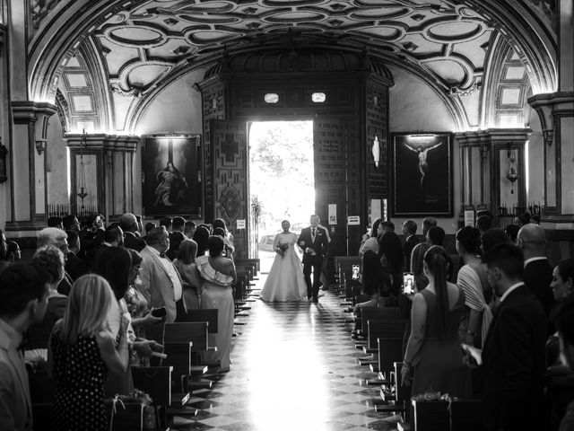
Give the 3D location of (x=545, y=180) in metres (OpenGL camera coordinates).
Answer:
(4.16, 0.56, -12.97)

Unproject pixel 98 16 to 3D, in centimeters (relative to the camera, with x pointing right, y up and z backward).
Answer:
(-328, 345, -1400)

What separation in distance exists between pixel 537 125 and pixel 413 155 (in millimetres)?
3264

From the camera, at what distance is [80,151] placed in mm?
20156

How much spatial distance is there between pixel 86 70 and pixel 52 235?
43.3 ft

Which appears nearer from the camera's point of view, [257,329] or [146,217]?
[257,329]

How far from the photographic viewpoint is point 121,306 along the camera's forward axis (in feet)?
16.4

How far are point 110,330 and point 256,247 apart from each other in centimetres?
1653

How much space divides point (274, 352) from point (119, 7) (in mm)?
7019

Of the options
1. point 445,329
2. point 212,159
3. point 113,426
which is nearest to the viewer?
point 113,426

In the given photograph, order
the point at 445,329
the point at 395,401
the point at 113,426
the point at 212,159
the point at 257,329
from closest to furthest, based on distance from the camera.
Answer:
1. the point at 113,426
2. the point at 445,329
3. the point at 395,401
4. the point at 257,329
5. the point at 212,159

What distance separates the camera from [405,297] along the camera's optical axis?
6441 millimetres

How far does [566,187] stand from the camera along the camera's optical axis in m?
12.6

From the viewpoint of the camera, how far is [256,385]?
883 cm

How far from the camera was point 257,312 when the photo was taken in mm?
14781

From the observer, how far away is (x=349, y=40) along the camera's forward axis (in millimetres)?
19906

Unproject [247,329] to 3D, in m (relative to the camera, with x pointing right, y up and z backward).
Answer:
(-0.62, -1.80, -12.70)

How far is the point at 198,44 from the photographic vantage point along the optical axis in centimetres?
1956

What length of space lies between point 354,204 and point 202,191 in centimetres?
420

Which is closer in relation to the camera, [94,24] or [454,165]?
[94,24]

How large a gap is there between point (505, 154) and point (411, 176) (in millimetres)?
2508

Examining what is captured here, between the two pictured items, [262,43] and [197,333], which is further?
[262,43]

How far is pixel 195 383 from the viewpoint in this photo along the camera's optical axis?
8.81 m
